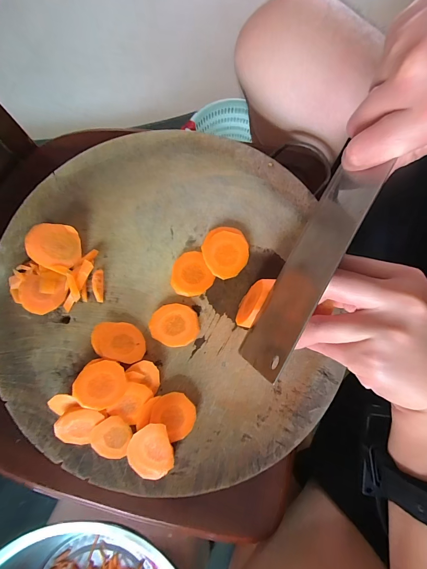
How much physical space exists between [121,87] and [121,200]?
3.165 ft

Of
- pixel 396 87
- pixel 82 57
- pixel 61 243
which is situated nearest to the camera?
pixel 396 87

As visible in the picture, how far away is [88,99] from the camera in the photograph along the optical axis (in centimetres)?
100.1

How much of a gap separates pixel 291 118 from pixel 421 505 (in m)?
0.37

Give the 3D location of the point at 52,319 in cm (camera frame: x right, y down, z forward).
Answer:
(-15.0, 3.3, 27.1)

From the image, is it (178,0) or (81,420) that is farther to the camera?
(178,0)

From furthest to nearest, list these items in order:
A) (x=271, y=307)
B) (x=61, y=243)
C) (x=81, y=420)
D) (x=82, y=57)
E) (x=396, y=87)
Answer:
(x=82, y=57), (x=61, y=243), (x=81, y=420), (x=271, y=307), (x=396, y=87)

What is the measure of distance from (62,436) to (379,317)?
0.26m

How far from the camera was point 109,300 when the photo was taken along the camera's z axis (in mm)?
276

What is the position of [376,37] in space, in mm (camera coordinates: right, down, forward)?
(169, -257, 302)

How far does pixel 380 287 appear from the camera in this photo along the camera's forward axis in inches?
7.11

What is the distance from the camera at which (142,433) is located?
9.27 inches

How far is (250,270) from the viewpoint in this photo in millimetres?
285

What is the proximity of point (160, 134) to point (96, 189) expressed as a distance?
8.8 cm

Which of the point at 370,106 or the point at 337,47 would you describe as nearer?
the point at 370,106

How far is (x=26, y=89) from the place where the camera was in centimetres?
92.5

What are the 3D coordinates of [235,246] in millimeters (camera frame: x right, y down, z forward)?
(21, -36, 278)

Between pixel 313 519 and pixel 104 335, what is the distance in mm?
270

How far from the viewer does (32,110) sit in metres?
0.93

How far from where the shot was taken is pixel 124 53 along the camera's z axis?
0.98 meters

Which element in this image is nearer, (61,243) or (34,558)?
(61,243)

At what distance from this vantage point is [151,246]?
0.29m

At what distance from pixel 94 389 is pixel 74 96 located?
1104mm
